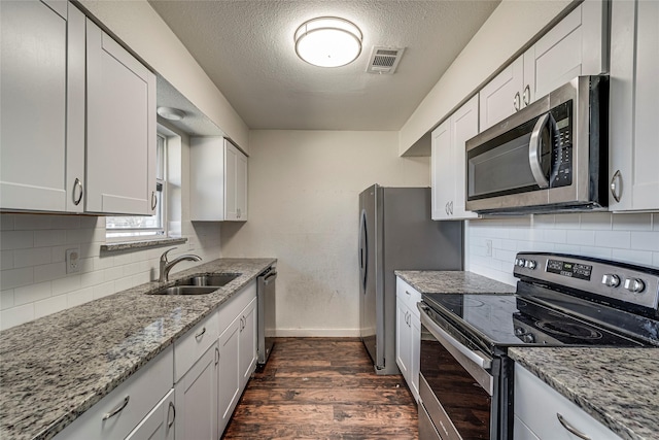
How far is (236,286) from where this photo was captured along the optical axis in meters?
1.97

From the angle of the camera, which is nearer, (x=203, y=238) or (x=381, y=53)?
(x=381, y=53)

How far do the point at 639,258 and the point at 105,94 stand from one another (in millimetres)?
2265

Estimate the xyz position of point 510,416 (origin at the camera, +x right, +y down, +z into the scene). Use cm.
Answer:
(62, 68, 102)

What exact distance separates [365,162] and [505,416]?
2889 millimetres

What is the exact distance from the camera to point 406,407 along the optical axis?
2.15 m

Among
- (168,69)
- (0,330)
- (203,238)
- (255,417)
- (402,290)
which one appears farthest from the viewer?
(203,238)

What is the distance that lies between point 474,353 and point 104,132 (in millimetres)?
1713

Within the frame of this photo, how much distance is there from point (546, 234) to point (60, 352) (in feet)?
7.27

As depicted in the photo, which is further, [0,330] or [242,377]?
[242,377]

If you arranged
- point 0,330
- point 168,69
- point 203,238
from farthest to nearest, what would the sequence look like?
point 203,238 → point 168,69 → point 0,330

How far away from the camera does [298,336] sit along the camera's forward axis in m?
3.51

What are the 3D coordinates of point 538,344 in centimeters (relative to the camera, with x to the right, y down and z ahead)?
(72, 43, 102)

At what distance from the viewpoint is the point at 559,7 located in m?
1.15

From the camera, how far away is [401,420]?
201 cm

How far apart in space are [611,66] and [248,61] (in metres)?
1.91

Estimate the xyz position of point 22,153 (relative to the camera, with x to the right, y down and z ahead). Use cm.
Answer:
(-93, -20, 90)

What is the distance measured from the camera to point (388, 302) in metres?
2.61

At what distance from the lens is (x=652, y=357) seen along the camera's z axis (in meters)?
0.91

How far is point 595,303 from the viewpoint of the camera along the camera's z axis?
1.24 meters

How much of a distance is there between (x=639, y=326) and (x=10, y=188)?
2.09 metres

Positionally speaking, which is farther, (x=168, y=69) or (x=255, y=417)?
(x=255, y=417)

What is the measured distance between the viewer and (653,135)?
0.86 meters
